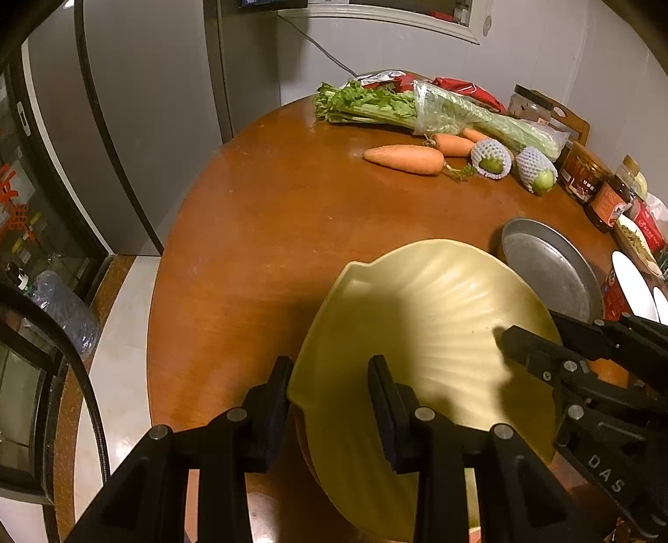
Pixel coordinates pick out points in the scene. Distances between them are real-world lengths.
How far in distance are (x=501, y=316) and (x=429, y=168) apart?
193 mm

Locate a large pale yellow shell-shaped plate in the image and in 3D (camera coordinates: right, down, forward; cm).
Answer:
(427,326), at (5.1, 2.9, 13.7)

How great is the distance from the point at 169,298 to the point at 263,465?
153mm

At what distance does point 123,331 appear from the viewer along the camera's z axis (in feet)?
2.932

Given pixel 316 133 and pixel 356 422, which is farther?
pixel 316 133

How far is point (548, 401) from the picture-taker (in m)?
0.098

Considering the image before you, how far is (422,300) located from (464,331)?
0.100ft

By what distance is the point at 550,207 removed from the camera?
0.289m

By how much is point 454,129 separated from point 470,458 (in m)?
0.396

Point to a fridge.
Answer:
(132, 99)

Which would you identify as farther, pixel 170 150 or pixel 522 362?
pixel 170 150

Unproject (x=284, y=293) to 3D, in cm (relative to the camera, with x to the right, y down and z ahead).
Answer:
(-3.3, 1.4, 17.7)

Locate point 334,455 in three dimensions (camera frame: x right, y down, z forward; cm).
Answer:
(0.0, 7.9, 9.6)

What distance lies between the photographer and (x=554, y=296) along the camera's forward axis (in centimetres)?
18.6

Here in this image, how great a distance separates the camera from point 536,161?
0.269 meters

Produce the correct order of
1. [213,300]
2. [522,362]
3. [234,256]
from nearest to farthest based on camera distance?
[522,362], [213,300], [234,256]

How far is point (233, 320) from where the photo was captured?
16.2cm

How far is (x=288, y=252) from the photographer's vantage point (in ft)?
0.657

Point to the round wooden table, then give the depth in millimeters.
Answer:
(266, 217), 224 millimeters

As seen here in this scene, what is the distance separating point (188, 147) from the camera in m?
0.678
